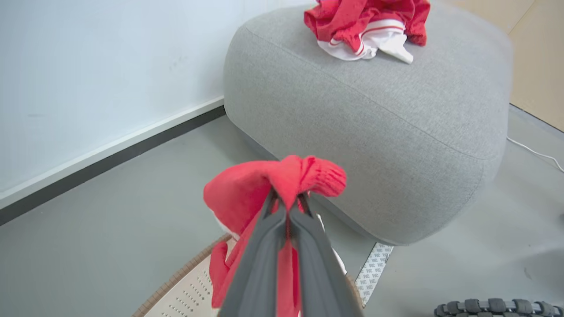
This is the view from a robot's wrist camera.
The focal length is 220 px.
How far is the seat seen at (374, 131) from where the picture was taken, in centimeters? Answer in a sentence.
The estimated depth of the seat seen at (374, 131) from the camera is 33.3 centimeters.

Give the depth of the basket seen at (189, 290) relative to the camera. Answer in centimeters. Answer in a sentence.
The z-distance from the camera to the basket seen at (189, 290) is 29.6 centimeters.

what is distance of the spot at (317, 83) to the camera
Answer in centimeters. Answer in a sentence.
Looking through the camera, the spot at (317, 83) is about 36.9 centimeters away.

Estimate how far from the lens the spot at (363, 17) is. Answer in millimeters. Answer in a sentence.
In camera coordinates, the spot at (363, 17) has a depth of 324 millimeters.

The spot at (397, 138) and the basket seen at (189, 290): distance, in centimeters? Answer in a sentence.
Measured in 3D, the distance from the spot at (397, 138) to the basket seen at (189, 290) is 37.8 centimeters.

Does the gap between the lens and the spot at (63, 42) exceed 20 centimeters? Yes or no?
Yes.

